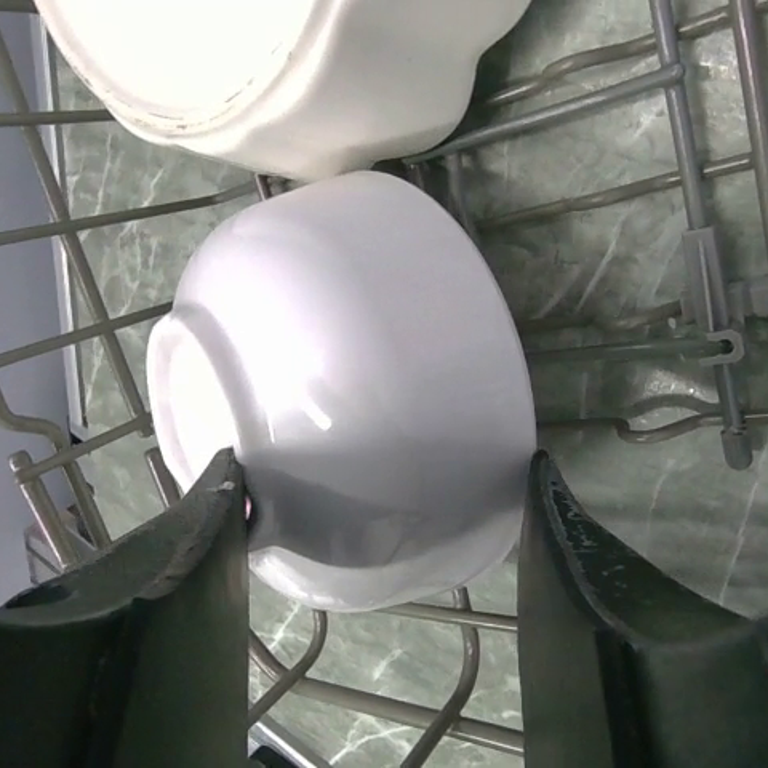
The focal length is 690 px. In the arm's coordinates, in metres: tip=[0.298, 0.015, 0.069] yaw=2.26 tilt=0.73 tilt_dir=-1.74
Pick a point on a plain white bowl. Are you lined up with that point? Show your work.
Plain white bowl: pixel (340, 364)
Spot straight below the gripper: (401, 469)
Gap right in the image ≈ 0.001 m
Gap up in the image ≈ 0.030 m
Image right, in the arm's axes = (cos(yaw), sin(yaw)) = (cos(2.26), sin(2.26)) = (-0.636, 0.772)
Image up, in the arm's axes = (-sin(yaw), cos(yaw)) = (-0.772, -0.636)
Move = gap right * image right + gap up * image up = 0.001 * (-0.636, 0.772) + 0.030 * (-0.772, -0.636) = (-0.024, -0.018) m
Target = tip + move = (0.298, 0.015) + (-0.024, -0.018) = (0.274, -0.003) m
Distance to move = sqrt((-0.024)^2 + (-0.018)^2) = 0.030 m
Lined up (within 0.02 m)? 0.030 >= 0.02, so no
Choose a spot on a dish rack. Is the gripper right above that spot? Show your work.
Dish rack: pixel (722, 303)
Spot straight below the gripper: (401, 469)
Gap right in the image ≈ 0.052 m
Gap up in the image ≈ 0.032 m
Image right, in the arm's axes = (cos(yaw), sin(yaw)) = (cos(2.26), sin(2.26)) = (-0.636, 0.772)
Image up, in the arm's axes = (-sin(yaw), cos(yaw)) = (-0.772, -0.636)
Move = gap right * image right + gap up * image up = 0.052 * (-0.636, 0.772) + 0.032 * (-0.772, -0.636) = (-0.058, 0.020) m
Target = tip + move = (0.298, 0.015) + (-0.058, 0.020) = (0.240, 0.035) m
Distance to move = sqrt((-0.058)^2 + 0.020^2) = 0.061 m
Lined up (within 0.02 m)? 0.061 >= 0.02, so no
